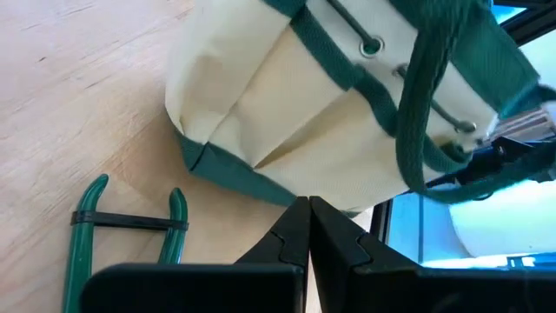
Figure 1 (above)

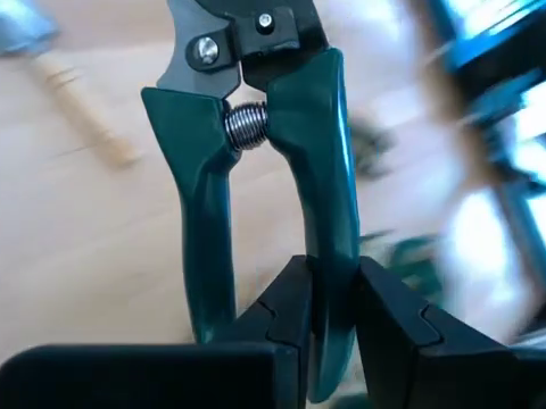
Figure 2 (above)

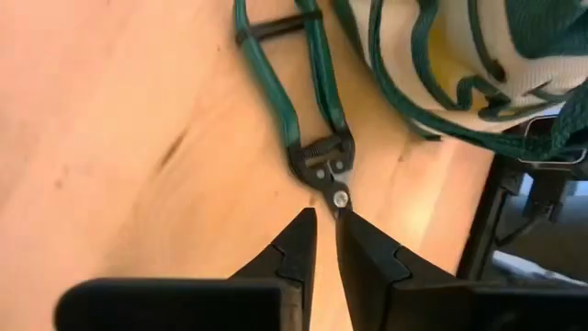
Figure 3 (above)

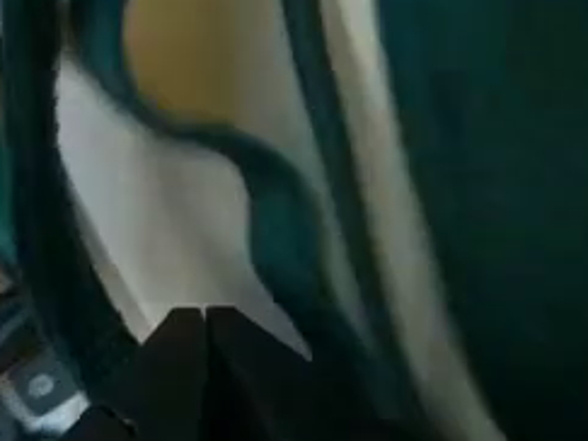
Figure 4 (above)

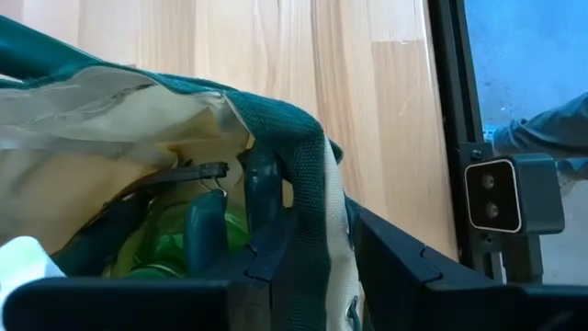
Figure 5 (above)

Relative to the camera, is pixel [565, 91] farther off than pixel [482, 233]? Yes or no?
Yes

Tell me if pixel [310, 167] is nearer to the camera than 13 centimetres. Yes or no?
Yes

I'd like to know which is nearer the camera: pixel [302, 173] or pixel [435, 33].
Pixel [302, 173]

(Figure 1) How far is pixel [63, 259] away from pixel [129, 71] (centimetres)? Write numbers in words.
Twelve centimetres

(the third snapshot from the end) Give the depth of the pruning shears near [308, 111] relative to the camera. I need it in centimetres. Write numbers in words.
Nineteen centimetres

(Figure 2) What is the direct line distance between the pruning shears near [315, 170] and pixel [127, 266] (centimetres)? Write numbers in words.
Twenty-three centimetres

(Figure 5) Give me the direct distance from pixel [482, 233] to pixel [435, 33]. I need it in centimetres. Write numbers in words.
Sixteen centimetres

